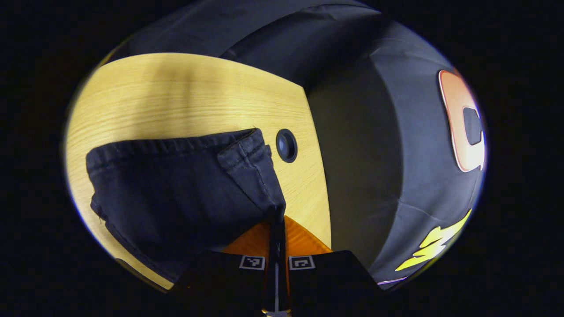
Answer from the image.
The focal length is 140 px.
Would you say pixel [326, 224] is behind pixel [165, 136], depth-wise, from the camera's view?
yes

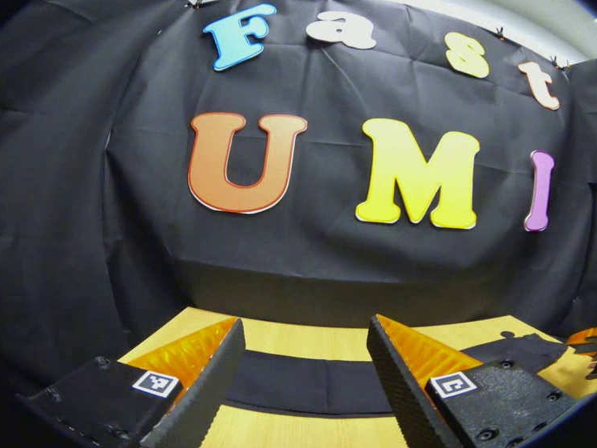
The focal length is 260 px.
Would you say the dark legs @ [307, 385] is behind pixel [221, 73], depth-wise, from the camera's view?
no

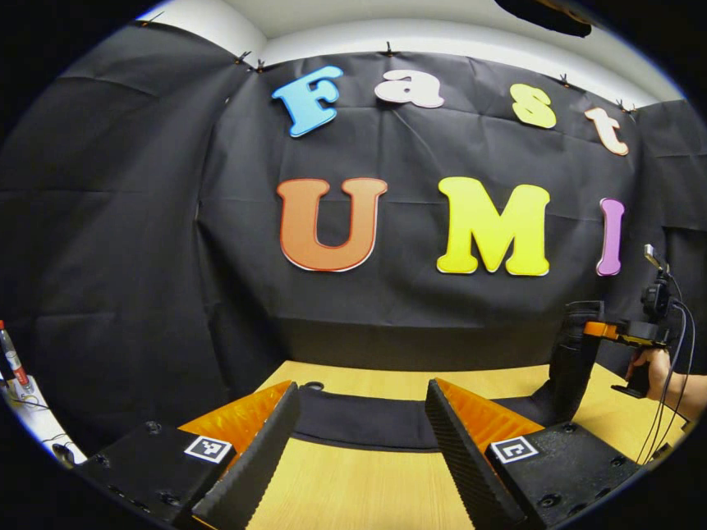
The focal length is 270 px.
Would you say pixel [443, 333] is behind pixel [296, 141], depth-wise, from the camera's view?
no

